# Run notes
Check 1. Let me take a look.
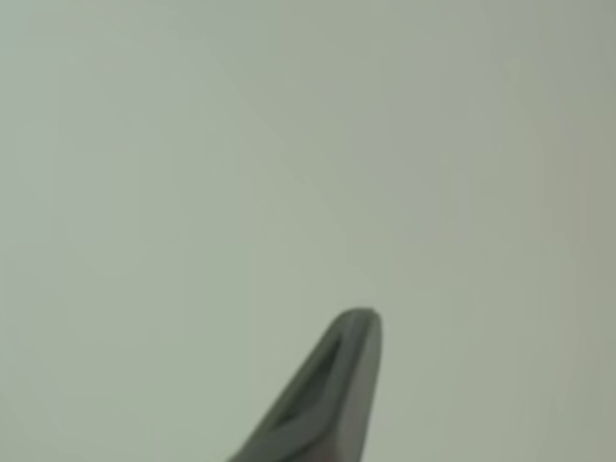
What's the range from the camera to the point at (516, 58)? 617 mm
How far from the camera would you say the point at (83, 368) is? 790 mm
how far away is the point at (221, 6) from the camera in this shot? 649 mm
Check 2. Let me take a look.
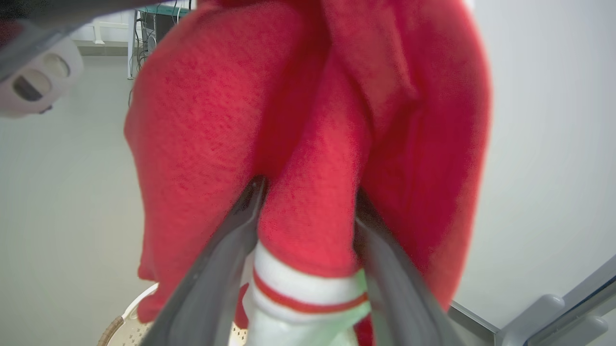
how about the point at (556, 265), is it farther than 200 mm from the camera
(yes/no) yes
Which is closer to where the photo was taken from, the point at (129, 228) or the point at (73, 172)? the point at (129, 228)
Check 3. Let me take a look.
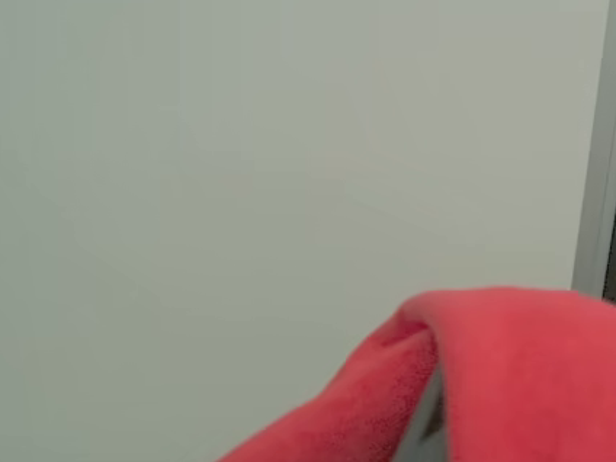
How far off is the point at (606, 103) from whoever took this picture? 535 mm
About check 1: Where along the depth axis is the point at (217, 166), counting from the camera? 695 mm
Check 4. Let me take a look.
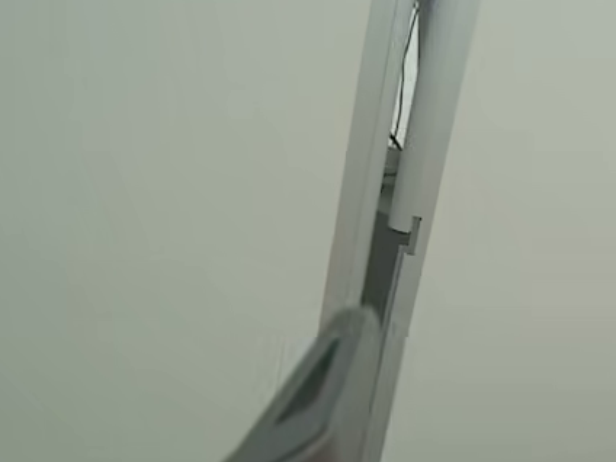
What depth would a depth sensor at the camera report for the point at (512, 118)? 584 mm
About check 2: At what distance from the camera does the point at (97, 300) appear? 485 mm
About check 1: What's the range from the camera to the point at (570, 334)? 695 mm
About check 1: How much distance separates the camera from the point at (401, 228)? 686 mm
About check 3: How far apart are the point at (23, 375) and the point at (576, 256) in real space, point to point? 481 mm
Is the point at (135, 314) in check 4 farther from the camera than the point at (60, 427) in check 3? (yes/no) no
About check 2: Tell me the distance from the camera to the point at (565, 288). 439 mm
